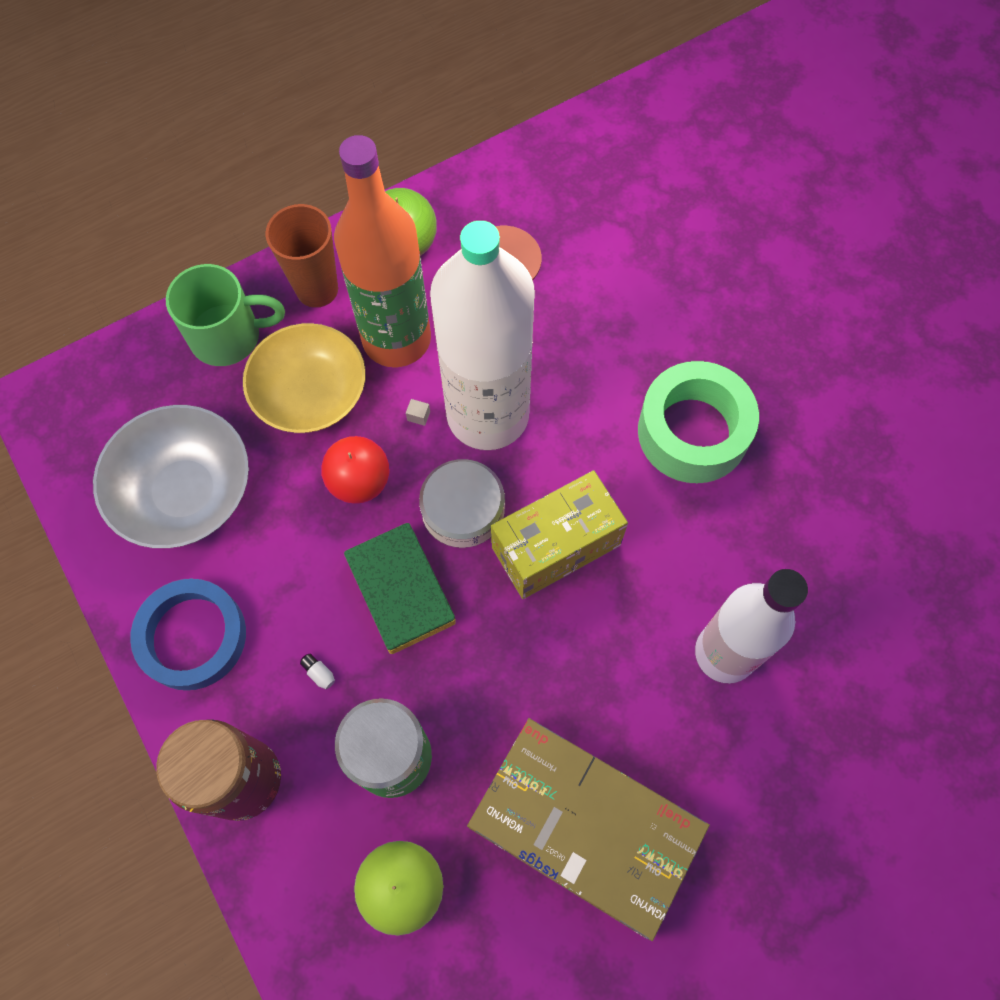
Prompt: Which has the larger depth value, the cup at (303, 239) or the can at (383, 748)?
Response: The cup

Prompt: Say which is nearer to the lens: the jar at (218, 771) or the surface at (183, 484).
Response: The jar at (218, 771)

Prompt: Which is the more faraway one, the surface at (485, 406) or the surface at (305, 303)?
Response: The surface at (305, 303)

